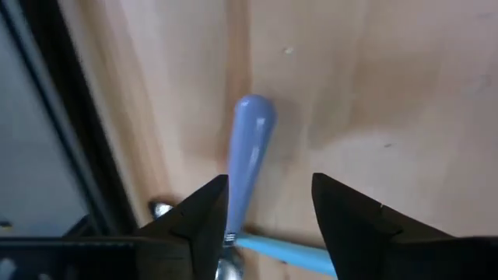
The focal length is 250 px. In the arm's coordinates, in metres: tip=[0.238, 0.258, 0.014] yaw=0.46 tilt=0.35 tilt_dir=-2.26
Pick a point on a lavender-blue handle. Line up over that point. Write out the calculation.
Lavender-blue handle: pixel (248, 152)
Spot straight below the gripper: (280, 169)
Error right in the picture ≈ -0.012 m
Error up in the picture ≈ 0.014 m
Picture right, in the arm's axes = (cos(yaw), sin(yaw)) = (cos(0.46), sin(0.46)) = (0.896, 0.444)
Picture up, in the arm's axes = (-sin(yaw), cos(yaw)) = (-0.444, 0.896)
Move = error right × picture right + error up × picture up = -0.012 × (0.896, 0.444) + 0.014 × (-0.444, 0.896) = (-0.017, 0.007) m
Goal = tip + move = (0.238, 0.258) + (-0.017, 0.007) = (0.221, 0.265) m
Length of the move = √((-0.017)² + 0.007²) = 0.018 m
Lined up to begin with (within 0.02 m)? 0.018 < 0.02, so yes
